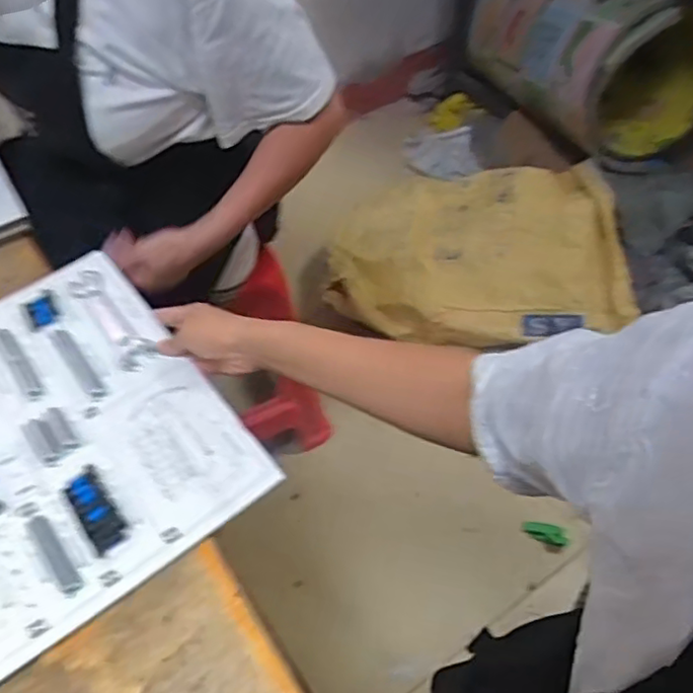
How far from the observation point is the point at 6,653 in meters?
0.48

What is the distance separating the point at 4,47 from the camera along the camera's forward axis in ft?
2.30

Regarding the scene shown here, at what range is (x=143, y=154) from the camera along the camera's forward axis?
2.447 ft

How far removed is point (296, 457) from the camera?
1382mm

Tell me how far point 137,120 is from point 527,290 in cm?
102.0

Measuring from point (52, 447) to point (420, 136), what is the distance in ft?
6.08

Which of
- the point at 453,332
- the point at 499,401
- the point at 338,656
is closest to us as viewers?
the point at 499,401

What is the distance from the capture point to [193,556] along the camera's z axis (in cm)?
52.2

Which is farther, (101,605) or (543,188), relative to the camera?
(543,188)

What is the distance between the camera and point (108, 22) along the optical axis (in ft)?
2.11

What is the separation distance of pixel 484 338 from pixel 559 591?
0.58m

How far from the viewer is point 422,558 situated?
50.11 inches

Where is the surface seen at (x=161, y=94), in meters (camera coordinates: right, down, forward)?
(-0.203, -0.277, 0.707)

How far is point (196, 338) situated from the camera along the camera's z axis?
61.3cm

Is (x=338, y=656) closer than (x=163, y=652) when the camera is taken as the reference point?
No

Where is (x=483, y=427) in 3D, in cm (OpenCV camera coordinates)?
(10.5, 6.1, 49.1)

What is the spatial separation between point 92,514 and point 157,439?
0.09 m

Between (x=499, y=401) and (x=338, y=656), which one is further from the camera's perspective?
(x=338, y=656)

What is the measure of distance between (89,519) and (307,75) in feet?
1.71

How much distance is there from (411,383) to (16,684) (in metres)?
0.37

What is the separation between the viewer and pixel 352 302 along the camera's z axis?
1.55m

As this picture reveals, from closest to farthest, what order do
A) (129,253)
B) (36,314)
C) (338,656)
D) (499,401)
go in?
(499,401)
(36,314)
(129,253)
(338,656)

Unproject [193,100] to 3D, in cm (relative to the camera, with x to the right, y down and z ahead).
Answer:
(-17.1, -27.4, 71.9)
